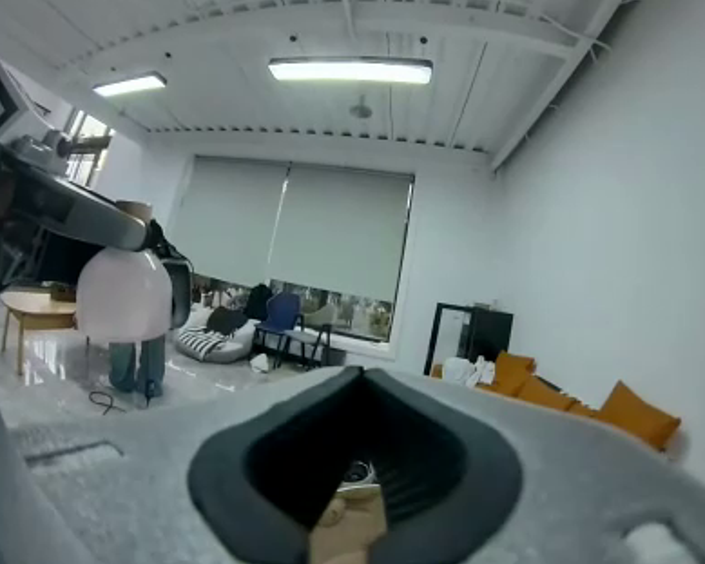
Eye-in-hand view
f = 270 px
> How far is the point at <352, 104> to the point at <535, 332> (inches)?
112.9 in
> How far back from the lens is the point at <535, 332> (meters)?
1.964 m
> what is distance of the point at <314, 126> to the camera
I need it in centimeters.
322.1 cm
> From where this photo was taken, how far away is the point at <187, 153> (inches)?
153.2 in
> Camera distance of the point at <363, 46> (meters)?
1.712 m
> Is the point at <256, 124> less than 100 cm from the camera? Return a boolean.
False
